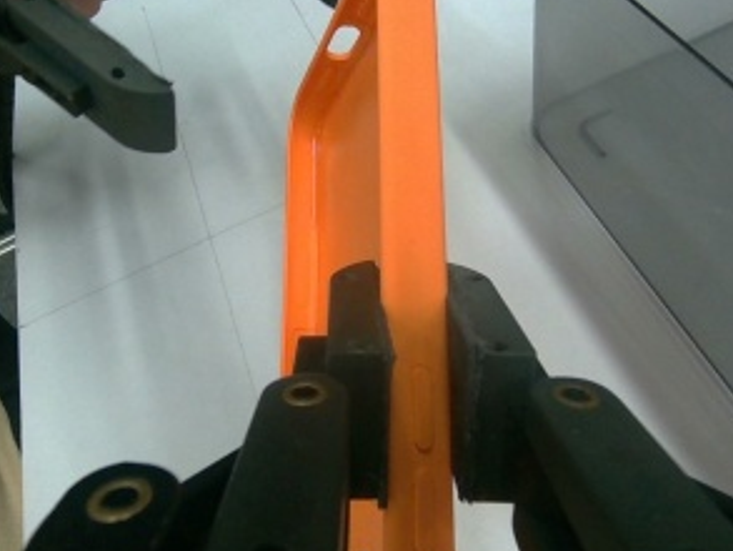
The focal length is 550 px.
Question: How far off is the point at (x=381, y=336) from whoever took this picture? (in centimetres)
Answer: 7.9 centimetres

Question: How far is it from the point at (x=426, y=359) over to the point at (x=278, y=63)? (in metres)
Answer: 0.275 metres

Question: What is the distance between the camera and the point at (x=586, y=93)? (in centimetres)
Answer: 18.7 centimetres

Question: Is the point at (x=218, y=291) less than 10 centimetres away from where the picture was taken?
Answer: No

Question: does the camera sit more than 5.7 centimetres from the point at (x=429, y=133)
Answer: Yes

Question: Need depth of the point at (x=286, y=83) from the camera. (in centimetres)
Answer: 30.8 centimetres

